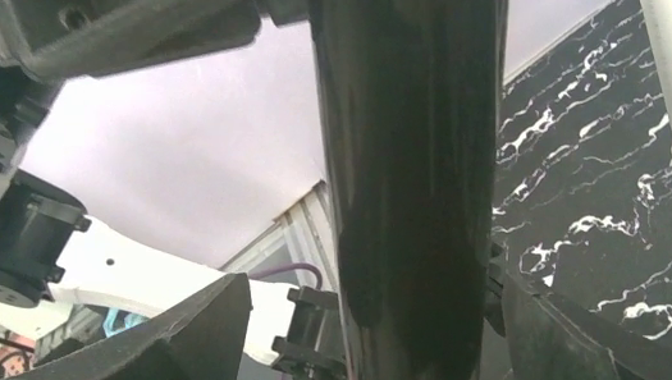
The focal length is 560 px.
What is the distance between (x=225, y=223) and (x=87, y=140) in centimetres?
21.8

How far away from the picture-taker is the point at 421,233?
0.098 m

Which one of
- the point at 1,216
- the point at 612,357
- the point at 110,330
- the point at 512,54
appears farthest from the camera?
the point at 110,330

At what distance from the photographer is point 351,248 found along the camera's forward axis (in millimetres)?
106

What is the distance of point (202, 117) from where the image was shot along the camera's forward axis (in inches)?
28.00

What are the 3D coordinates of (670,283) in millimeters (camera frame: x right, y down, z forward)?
(291, 81, 456)

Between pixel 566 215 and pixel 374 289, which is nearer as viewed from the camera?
pixel 374 289

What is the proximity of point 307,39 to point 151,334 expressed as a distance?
0.620 m

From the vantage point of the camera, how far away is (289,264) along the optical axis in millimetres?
770

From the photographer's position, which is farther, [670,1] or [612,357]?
[670,1]

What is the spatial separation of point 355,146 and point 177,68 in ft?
2.014

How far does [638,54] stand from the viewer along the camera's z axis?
0.620 meters

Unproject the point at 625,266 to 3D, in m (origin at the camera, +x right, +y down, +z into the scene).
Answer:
(0.267, 0.071, 0.488)

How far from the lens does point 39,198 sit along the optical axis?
454mm

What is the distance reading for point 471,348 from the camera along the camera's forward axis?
0.382 ft

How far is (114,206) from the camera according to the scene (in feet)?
2.479

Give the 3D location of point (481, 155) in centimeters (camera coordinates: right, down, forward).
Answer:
(2.5, -0.6, 9.5)

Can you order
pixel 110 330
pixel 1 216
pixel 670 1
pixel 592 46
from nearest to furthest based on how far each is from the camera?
pixel 670 1
pixel 1 216
pixel 592 46
pixel 110 330

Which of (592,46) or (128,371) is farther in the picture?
(592,46)

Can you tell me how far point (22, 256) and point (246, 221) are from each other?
1.322ft

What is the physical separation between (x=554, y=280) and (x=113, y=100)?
0.529 metres

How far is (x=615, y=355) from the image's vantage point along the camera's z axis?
0.270 ft

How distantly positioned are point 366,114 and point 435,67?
0.013 metres
